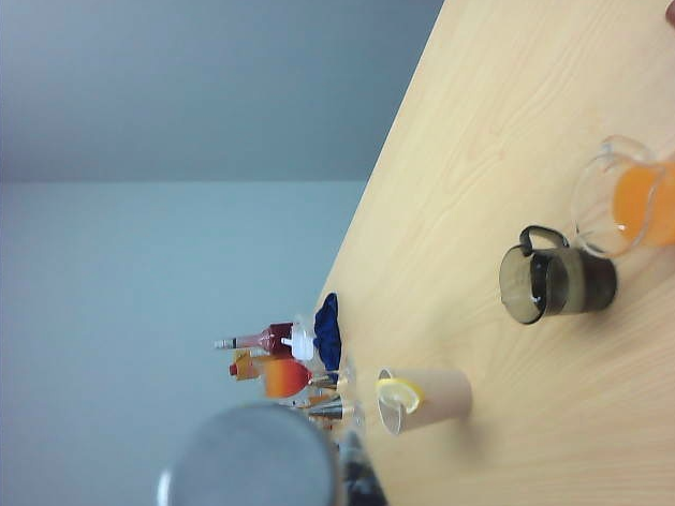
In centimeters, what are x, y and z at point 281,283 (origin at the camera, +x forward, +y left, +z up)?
(259.5, 29.7, -16.3)

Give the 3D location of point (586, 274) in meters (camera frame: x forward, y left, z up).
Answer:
(0.347, -0.178, -0.016)

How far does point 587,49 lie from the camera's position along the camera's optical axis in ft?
1.214

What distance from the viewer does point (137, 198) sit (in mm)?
2673

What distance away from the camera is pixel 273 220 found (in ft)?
9.067

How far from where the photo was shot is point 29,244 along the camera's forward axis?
2461 mm

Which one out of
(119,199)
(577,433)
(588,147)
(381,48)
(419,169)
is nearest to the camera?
(588,147)

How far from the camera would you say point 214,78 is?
2092 mm

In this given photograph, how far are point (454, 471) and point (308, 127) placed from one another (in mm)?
2071

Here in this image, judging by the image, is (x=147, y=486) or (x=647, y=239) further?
(x=147, y=486)

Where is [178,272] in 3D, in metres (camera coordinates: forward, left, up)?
(2.521, 0.814, -0.102)

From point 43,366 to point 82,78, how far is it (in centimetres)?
126.8

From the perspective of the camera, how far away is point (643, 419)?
33.6 centimetres

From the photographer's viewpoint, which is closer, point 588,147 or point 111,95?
point 588,147

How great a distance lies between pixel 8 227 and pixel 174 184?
32.52 inches

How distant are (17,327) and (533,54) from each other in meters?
2.528

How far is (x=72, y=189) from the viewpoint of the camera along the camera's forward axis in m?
2.629

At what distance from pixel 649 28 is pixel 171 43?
6.316 feet

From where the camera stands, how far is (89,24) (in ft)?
5.864

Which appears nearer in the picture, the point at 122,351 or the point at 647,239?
the point at 647,239

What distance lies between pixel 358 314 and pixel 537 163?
615 millimetres

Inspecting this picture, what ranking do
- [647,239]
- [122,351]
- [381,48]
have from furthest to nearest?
[122,351]
[381,48]
[647,239]

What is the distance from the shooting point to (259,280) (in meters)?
2.580
